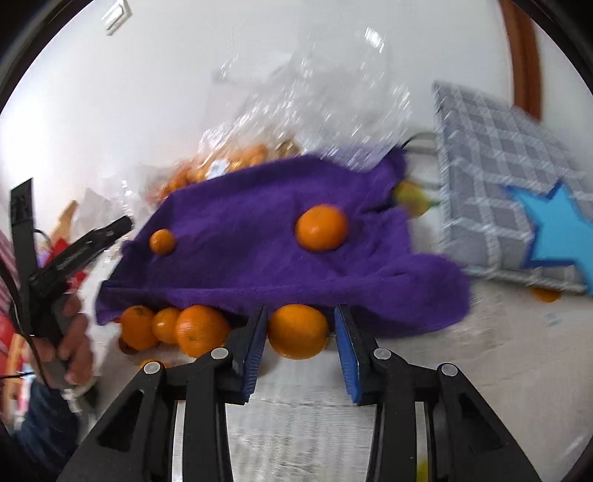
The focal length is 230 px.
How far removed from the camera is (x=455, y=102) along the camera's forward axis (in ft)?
0.690

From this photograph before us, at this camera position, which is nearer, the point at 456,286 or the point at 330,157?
the point at 456,286

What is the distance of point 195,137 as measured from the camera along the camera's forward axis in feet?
1.445

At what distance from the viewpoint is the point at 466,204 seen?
0.161 m

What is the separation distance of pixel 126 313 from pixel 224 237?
138 mm

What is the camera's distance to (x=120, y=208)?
367mm

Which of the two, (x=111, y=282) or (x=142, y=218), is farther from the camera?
(x=142, y=218)

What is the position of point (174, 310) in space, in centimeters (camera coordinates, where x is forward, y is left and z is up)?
(16.4, 10.5, -4.8)

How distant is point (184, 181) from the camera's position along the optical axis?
1.419 ft

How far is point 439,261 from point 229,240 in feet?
0.673

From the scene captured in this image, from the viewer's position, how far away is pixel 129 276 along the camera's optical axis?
0.783ft

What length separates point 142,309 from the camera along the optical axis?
0.168 meters

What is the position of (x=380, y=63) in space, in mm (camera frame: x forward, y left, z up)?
(169, -85, 200)

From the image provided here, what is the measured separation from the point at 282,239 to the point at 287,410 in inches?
5.85

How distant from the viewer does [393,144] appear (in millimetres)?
199

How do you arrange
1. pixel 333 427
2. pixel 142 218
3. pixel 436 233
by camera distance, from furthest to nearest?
pixel 142 218
pixel 436 233
pixel 333 427

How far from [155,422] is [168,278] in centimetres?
21.9

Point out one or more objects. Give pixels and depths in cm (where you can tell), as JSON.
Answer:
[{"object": "orange", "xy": [298, 331], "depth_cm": 11.0}, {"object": "purple towel", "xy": [241, 267], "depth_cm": 20.8}, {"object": "desk", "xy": [500, 356]}]
